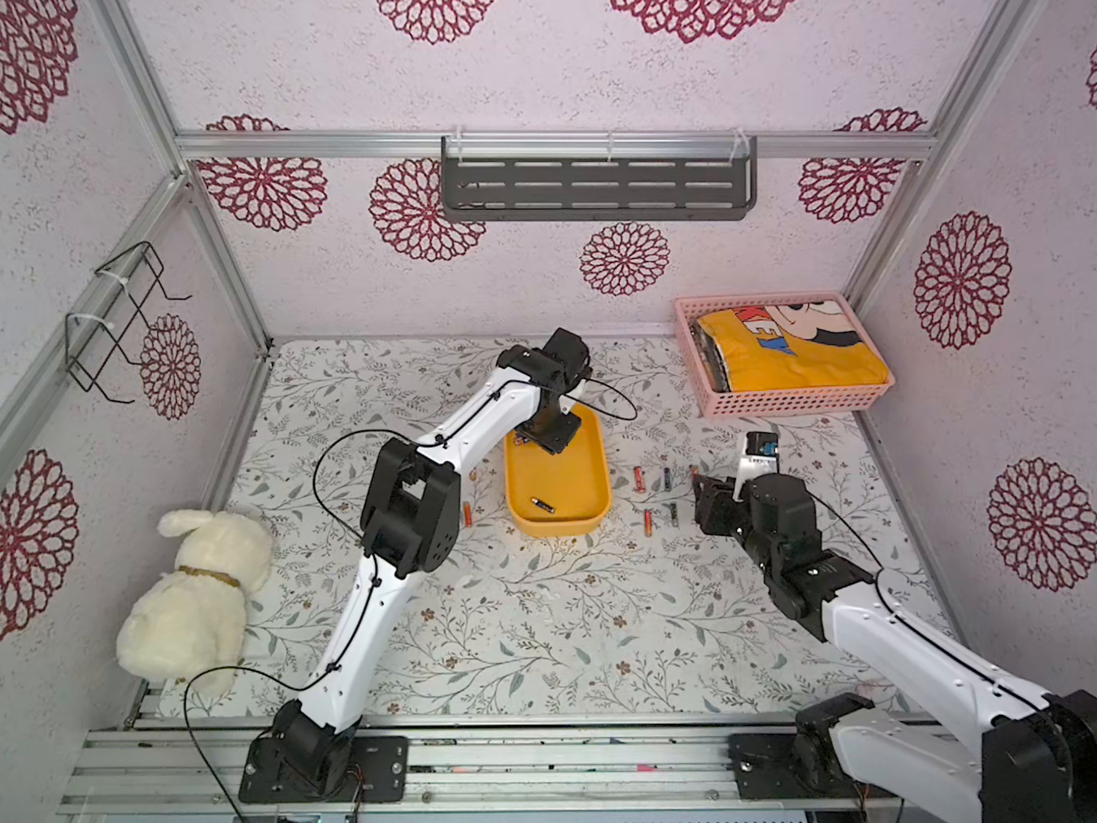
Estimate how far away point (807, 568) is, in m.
0.65
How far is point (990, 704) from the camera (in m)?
0.45
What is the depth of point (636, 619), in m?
0.88
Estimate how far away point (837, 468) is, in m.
1.05
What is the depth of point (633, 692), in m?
0.82
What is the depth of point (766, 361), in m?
1.08
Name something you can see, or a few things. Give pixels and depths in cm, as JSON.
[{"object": "yellow cartoon folded shirt", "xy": [787, 346], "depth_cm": 113.2}, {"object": "pink plastic basket", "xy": [749, 353], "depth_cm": 109.1}]
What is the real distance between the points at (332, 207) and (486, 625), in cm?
73.9
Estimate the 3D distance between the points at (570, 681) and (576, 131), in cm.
81.6
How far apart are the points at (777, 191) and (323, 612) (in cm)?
100.7
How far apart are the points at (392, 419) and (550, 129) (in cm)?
56.8
